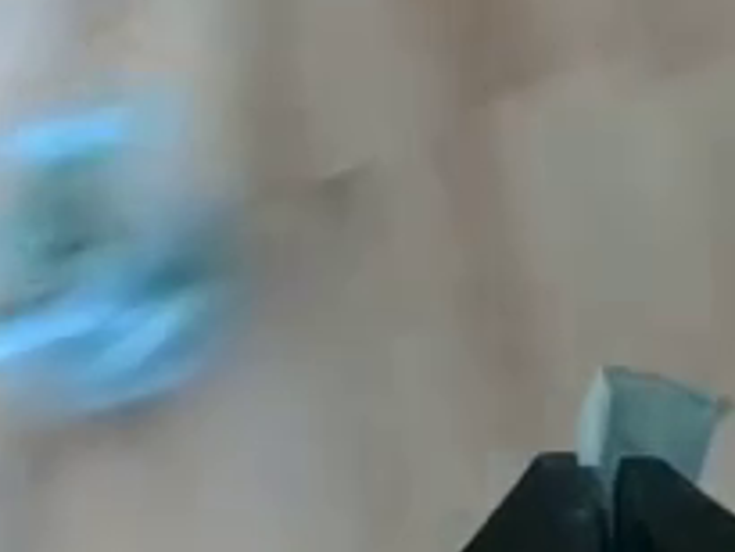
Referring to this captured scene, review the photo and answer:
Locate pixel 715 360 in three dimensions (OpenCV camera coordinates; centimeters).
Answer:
(8.0, 1.9, 26.0)

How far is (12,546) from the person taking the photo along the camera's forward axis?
35.3 centimetres

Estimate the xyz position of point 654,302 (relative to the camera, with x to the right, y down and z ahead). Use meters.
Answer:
(0.070, 0.007, 0.277)

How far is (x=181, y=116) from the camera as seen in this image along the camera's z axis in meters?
0.419

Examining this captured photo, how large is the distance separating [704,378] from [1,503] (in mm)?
220

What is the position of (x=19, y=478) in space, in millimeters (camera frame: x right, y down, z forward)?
(-105, 62, 367)

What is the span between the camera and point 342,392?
1.036ft

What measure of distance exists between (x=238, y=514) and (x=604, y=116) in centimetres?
14.6

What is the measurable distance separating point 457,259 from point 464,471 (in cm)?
6.3

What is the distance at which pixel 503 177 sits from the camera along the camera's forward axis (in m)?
0.323

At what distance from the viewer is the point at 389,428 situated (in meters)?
0.301

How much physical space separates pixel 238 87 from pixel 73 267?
0.115 metres

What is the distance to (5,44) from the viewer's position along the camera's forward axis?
508 millimetres

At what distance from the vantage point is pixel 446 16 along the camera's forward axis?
371 millimetres

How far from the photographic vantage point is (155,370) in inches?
13.68

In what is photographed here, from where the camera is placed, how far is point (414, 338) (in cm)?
31.1

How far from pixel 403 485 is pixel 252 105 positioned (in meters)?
0.162

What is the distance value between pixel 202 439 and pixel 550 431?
0.353ft
